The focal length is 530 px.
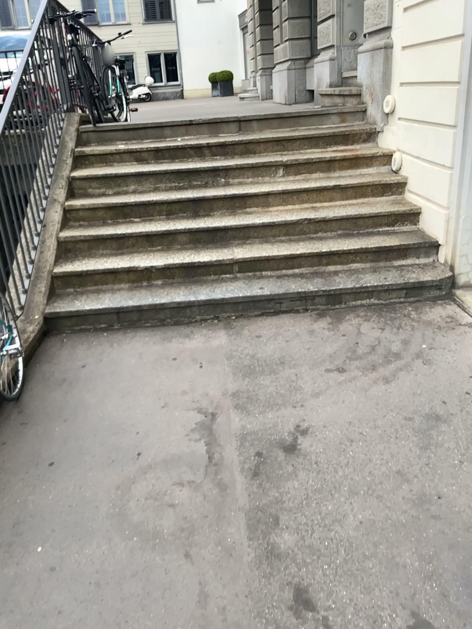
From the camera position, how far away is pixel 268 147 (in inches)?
190

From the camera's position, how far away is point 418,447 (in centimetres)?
226

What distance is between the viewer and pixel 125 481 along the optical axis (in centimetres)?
217

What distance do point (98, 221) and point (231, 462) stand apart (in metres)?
2.62

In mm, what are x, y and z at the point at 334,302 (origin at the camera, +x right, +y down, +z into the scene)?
(701, -38, 3709)

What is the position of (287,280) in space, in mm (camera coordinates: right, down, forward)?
(378, -197, 3771)

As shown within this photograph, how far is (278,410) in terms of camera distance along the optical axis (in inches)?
102

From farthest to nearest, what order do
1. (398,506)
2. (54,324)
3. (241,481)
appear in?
(54,324) → (241,481) → (398,506)

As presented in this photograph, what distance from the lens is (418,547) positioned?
178cm

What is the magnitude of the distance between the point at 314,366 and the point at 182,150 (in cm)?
278

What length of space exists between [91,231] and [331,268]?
6.15ft

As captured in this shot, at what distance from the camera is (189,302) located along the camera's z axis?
378cm

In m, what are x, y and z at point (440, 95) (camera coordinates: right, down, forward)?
(1.41, -1.46, 3.63)

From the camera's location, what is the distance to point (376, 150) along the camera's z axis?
4.63 metres

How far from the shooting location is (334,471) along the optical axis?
2.15m

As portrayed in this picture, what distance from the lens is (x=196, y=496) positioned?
6.79ft

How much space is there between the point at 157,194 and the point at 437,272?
7.66ft

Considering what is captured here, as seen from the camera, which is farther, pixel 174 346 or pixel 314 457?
pixel 174 346

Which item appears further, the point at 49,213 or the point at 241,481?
the point at 49,213

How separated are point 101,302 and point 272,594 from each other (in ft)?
8.27

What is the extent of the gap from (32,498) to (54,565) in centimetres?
39

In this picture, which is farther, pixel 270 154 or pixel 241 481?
pixel 270 154

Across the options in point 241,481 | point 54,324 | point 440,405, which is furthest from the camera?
point 54,324
